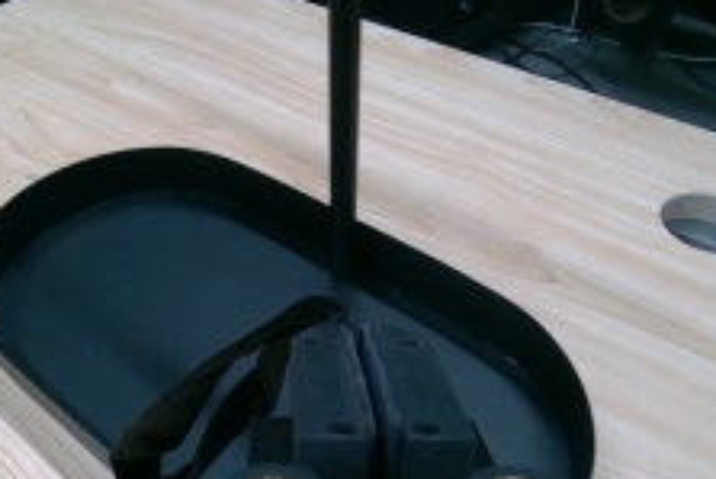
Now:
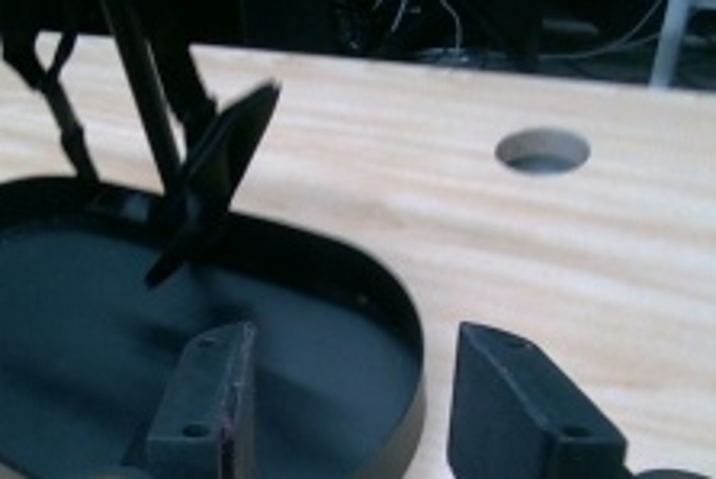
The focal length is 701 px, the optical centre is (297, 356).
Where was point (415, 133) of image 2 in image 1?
[575, 171]
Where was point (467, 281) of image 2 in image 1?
[622, 361]
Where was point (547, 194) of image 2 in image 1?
[713, 276]
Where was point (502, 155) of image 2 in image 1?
[665, 218]
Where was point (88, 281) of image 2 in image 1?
[223, 274]
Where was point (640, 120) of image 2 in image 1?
out of view
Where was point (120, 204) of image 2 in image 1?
[270, 200]
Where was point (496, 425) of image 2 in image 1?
on the gripper
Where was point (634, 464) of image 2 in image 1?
out of view
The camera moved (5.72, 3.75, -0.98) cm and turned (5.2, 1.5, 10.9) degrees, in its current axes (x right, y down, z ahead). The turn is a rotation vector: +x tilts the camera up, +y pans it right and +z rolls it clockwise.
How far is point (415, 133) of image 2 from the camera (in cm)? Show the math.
Match in image 1: (575, 171)
Lens distortion: small
Corrected for the turn = (575, 171) rotated by (-5.2, -1.5, -10.9) degrees = (515, 193)
Disparity in x = 515 - 415 = 100 px
Pixels from centre = 515 - 297 = 218 px
Depth = (focal length × move right - pixels from centre × move ahead) / disparity = (701 × 5.72 - 218 × (-0.98)) / 100 = (4009.72 - (-213.64)) / 100 = 4223.36 / 100 = 42.2 cm
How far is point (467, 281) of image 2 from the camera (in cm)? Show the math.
Match in image 1: (622, 361)
Lens distortion: small
Corrected for the turn = (622, 361) rotated by (-5.2, -1.5, -10.9) degrees = (601, 365)
Disparity in x = 601 - 467 = 134 px
Pixels from centre = 601 - 297 = 304 px
Depth = (focal length × move right - pixels from centre × move ahead) / disparity = (701 × 5.72 - 304 × (-0.98)) / 134 = (4009.72 - (-297.92)) / 134 = 4307.64 / 134 = 32.1 cm
